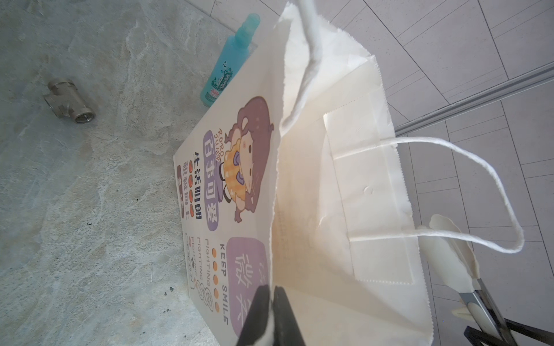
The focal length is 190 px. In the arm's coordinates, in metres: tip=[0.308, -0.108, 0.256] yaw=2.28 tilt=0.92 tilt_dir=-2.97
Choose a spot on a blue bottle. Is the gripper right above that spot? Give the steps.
Blue bottle: at (235, 53)
Spot straight below the gripper: (173, 260)
Error right in the image ≈ 0.023 m
Error up in the image ≈ 0.257 m
Image right, in the arm's axes = (cos(yaw), sin(yaw)) = (cos(2.28), sin(2.28)) = (-0.651, 0.759)
Image up, in the arm's axes = (-sin(yaw), cos(yaw)) = (-0.759, -0.651)
Move = error right × image right + error up × image up = 0.023 × (-0.651, 0.759) + 0.257 × (-0.759, -0.651) = (-0.210, -0.150) m
New position = tip + move = (0.308, -0.108) + (-0.210, -0.150) = (0.098, -0.258) m
Length of the move = √((-0.210)² + (-0.150)²) = 0.258 m
Lined up (within 0.02 m)? 0.258 ≥ 0.02, so no
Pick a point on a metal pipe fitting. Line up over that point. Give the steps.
Metal pipe fitting: at (64, 100)
Spot straight below the gripper: (173, 260)
Error right in the image ≈ -0.151 m
Error up in the image ≈ 0.184 m
Image right, in the arm's axes = (cos(yaw), sin(yaw)) = (cos(2.28), sin(2.28)) = (-0.651, 0.759)
Image up, in the arm's axes = (-sin(yaw), cos(yaw)) = (-0.759, -0.651)
Move = error right × image right + error up × image up = -0.151 × (-0.651, 0.759) + 0.184 × (-0.759, -0.651) = (-0.041, -0.234) m
New position = tip + move = (0.308, -0.108) + (-0.041, -0.234) = (0.267, -0.342) m
Length of the move = √((-0.041)² + (-0.234)²) = 0.238 m
Lined up before the move (within 0.02 m)? 0.238 ≥ 0.02, so no
